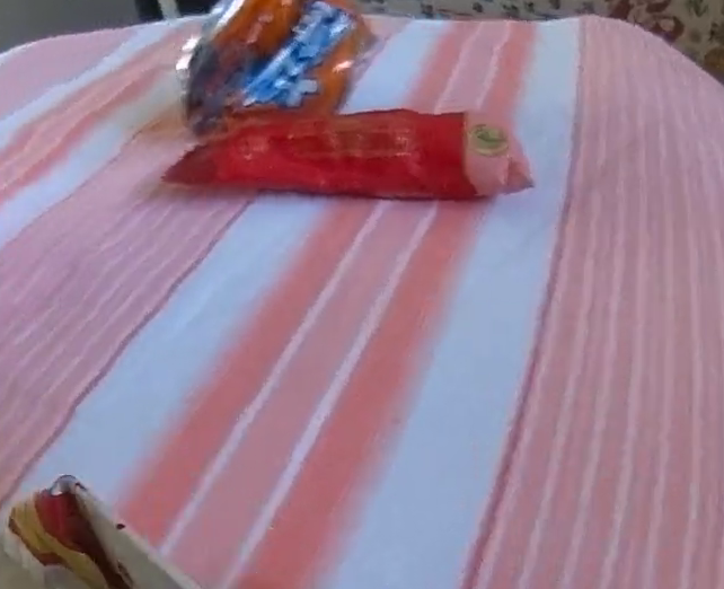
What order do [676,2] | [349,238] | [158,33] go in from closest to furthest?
[349,238] → [158,33] → [676,2]

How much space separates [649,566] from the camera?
13.9 centimetres

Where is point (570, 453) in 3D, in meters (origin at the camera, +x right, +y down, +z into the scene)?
(0.053, 0.036, 0.165)

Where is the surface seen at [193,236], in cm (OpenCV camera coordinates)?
(-6.0, -2.2, 24.7)

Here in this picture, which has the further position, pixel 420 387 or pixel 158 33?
pixel 158 33

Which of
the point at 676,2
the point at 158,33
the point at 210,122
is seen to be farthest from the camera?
the point at 676,2

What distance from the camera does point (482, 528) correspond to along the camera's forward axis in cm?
15.0

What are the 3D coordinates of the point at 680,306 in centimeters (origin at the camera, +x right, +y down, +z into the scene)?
(10.1, -0.1, 20.4)

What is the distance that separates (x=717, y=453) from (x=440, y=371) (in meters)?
0.079

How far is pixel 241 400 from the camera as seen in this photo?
18.4cm

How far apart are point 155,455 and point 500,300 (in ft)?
0.365

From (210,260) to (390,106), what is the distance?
0.437 feet

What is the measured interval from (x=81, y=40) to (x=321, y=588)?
46.3 cm

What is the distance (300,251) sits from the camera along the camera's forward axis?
0.764ft

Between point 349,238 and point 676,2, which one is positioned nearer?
point 349,238

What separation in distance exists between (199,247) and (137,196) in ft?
0.174

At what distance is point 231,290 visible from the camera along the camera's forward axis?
220mm

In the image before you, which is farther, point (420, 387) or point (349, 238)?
point (349, 238)

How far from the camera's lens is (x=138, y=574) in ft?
0.352

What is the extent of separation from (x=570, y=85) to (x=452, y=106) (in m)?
0.065

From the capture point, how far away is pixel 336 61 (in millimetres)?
278

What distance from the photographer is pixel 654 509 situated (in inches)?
5.93

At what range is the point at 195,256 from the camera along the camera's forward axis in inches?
9.31
